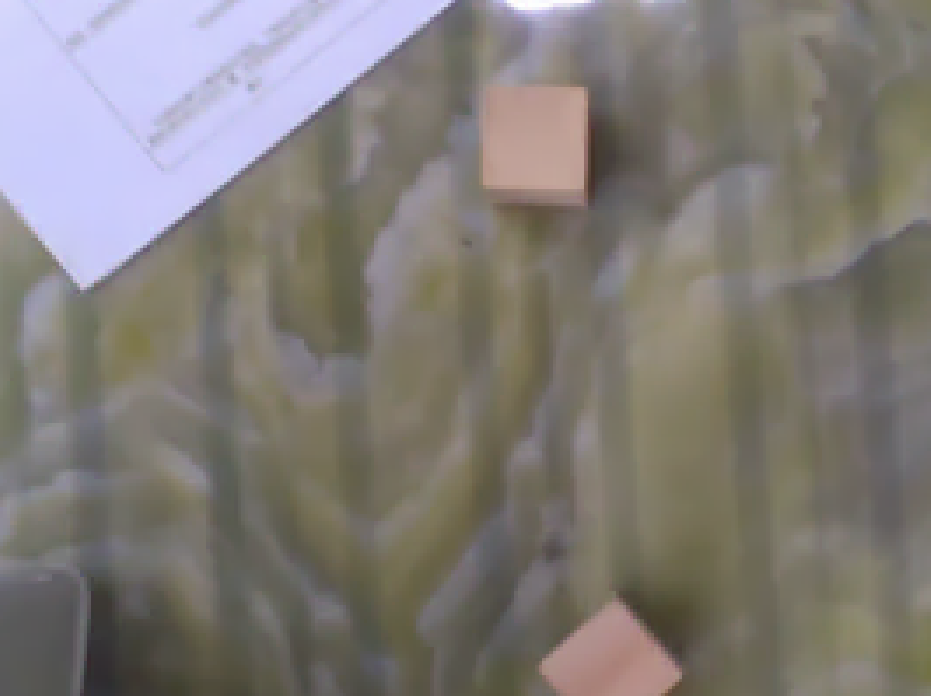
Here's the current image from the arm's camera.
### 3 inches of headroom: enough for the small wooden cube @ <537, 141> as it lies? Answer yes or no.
Yes

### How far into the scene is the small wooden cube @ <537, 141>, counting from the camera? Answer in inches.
18

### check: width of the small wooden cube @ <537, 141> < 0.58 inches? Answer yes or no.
No

